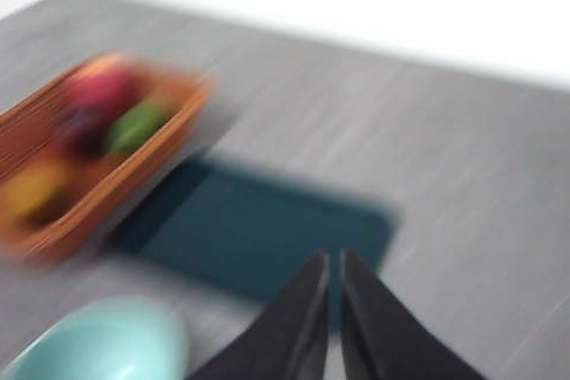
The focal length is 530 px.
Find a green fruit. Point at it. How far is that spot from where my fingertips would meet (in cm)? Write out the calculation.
Where the fingertips would meet: at (336, 268), depth ≈ 12.3 cm
Green fruit: at (143, 119), depth ≈ 60.9 cm
Ahead = object depth - fingertip depth = 60.9 - 12.3 = 48.6 cm
Right of the fingertips ≈ -21.8 cm
Down from the fingertips ≈ -5.5 cm
Distance = √(ahead² + right² + down²) = √(48.6² + (-21.8)² + (-5.5)²) = 53.5 cm
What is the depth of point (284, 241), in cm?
54.3
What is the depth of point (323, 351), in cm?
11.0
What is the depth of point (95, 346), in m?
0.41
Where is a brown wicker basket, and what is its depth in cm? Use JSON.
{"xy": [15, 137], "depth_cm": 60.8}
